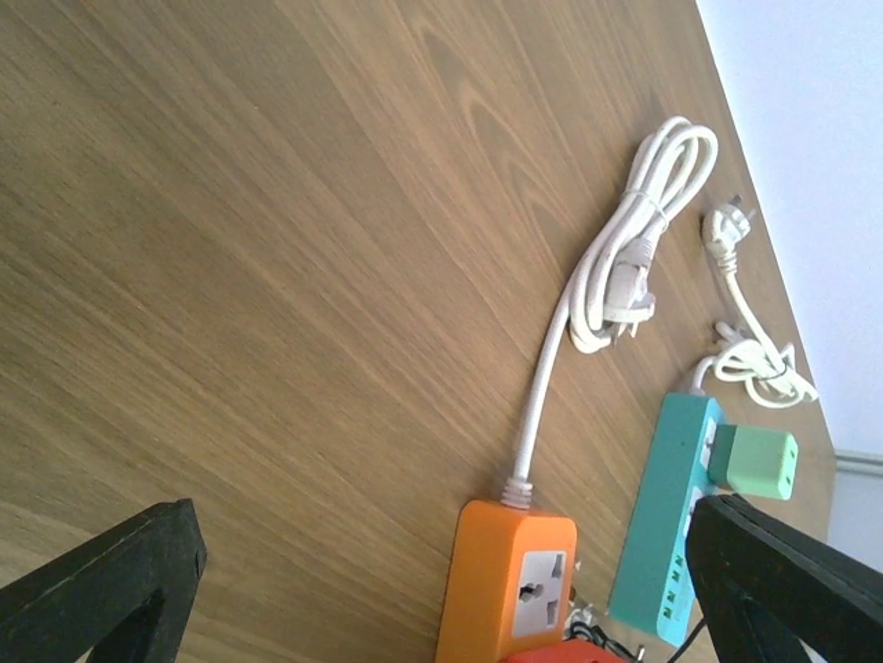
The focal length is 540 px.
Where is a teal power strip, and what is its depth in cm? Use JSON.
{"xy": [651, 600], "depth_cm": 31.8}
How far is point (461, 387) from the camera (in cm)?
23.8
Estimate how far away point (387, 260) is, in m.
0.209
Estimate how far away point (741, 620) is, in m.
0.081
